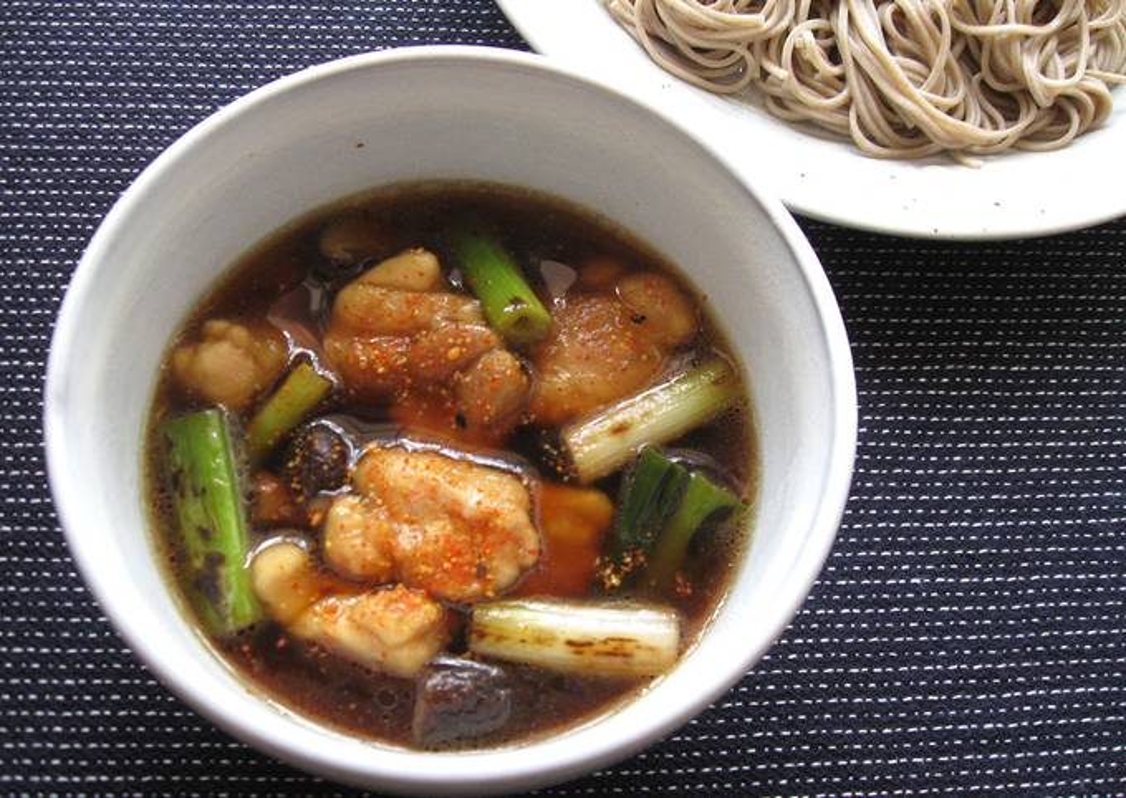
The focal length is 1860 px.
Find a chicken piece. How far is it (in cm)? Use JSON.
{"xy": [433, 525], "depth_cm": 32.6}
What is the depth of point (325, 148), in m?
0.322
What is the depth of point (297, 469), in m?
0.329
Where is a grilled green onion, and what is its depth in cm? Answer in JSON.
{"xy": [211, 519], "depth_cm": 31.9}
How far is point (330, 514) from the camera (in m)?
0.326
